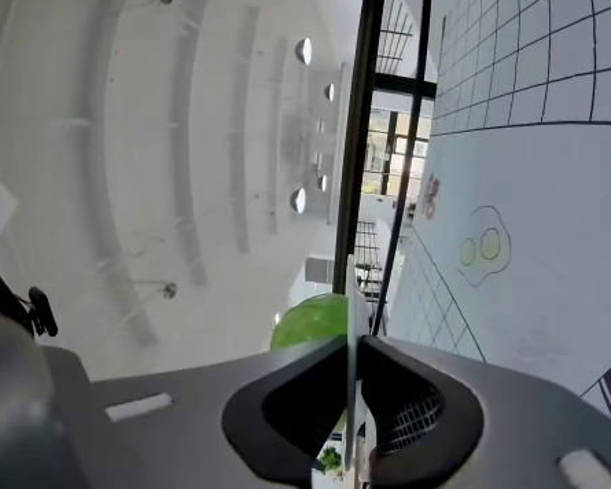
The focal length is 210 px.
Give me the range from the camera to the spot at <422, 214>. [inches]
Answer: 20.8 in
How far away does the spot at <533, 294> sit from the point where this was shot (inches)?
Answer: 5.1 in
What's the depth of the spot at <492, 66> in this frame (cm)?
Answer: 17.6 cm
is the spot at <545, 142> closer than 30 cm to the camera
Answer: Yes
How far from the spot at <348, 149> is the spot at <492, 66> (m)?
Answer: 0.520 m
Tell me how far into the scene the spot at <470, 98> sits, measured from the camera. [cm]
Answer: 25.8 cm
